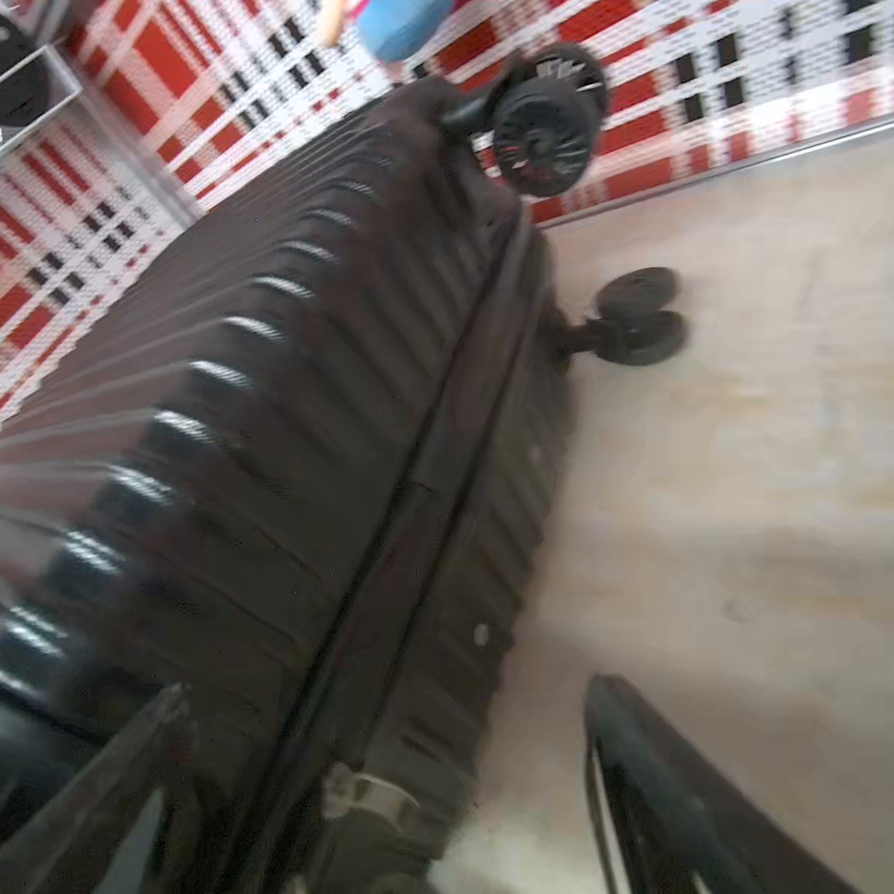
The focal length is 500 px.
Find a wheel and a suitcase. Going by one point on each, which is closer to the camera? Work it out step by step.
Wheel: pixel (544, 119), depth ≈ 24.7 cm
Suitcase: pixel (123, 662), depth ≈ 12.3 cm
Depths: 12.3 < 24.7
Closer to the camera: suitcase
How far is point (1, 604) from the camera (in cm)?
12.5
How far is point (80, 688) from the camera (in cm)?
11.7
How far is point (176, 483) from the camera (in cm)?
14.1
